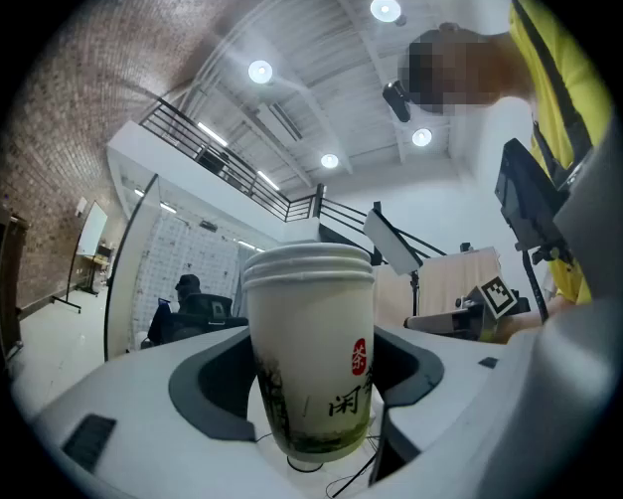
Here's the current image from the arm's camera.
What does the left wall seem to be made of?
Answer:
It seems to be made of brick.
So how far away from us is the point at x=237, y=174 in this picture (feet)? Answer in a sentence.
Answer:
The distance from the camera to the point at x=237, y=174 comes out to 8.8 feet.
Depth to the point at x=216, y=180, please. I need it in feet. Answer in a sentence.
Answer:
The point at x=216, y=180 lies at roughly 7.4 feet from the camera.
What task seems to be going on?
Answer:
The gripper seems to be grasping or holding a paper cup.
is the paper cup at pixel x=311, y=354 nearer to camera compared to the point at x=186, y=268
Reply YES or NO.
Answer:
YES
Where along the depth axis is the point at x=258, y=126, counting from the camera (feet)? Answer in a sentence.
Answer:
The camera sees the point at x=258, y=126 at a depth of 10.6 feet.
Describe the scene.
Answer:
A fisheye view shows a gripper in a bright, high-ceilinged room with a brick wall and an upper level with a dark railing. A person in yellow with a blurred face is at the right, and someone in dark clothing sits in the background at the left. Round ceiling lights and a whiteboard are also visible.
